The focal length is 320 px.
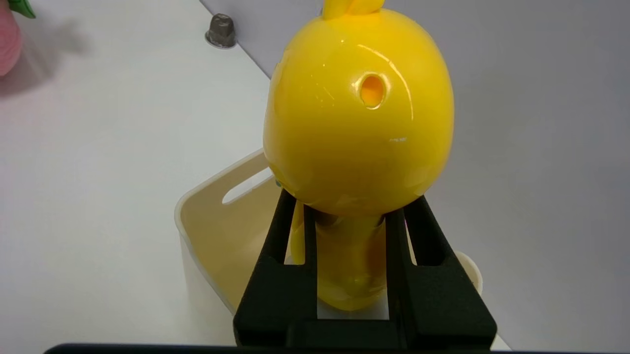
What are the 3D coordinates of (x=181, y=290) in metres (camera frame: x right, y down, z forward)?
(-0.095, 0.078, 0.221)

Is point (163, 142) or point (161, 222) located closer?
point (161, 222)

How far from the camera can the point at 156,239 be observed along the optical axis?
0.770ft

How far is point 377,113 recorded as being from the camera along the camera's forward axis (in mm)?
71

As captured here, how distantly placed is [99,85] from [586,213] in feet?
1.308

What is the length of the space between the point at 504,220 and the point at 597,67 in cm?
11.9

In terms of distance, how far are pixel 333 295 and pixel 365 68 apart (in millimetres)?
84

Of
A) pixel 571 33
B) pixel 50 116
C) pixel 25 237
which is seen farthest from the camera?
pixel 50 116

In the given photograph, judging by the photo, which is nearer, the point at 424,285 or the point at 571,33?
the point at 424,285

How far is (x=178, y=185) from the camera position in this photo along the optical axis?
0.265 m

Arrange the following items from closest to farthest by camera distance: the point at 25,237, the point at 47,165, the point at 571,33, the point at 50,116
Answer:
the point at 571,33
the point at 25,237
the point at 47,165
the point at 50,116

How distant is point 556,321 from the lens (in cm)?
24.7

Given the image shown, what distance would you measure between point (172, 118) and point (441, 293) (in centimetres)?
29.3

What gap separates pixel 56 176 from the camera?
0.235 meters

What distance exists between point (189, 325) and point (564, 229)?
262 millimetres

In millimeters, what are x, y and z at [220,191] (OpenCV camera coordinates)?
(-46, 6, 149)

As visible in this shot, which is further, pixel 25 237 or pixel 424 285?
pixel 25 237

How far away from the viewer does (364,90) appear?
0.234 ft

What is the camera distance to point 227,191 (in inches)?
6.11

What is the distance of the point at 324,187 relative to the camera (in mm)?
80

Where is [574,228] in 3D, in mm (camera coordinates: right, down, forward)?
(171, 33, 211)

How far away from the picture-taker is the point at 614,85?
0.168 m

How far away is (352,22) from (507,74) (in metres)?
0.171
